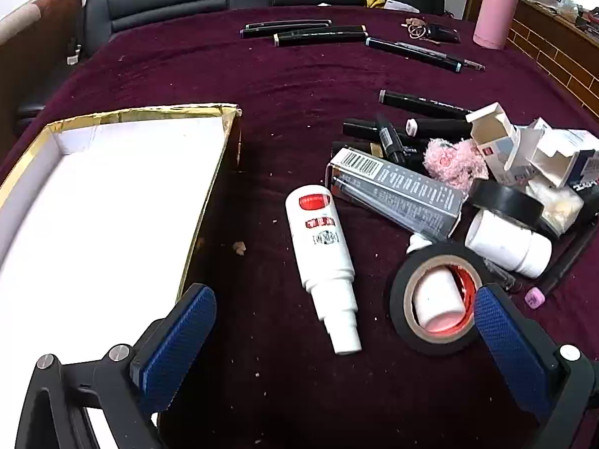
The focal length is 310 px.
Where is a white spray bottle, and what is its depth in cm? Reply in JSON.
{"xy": [324, 257], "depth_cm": 15.7}
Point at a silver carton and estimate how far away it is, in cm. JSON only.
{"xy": [398, 192], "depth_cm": 19.2}
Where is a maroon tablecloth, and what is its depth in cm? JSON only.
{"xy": [291, 412], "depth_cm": 12.5}
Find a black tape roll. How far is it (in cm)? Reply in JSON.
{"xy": [433, 299], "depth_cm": 14.8}
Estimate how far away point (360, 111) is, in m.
0.294
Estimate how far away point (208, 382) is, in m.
0.129
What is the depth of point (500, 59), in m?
0.462
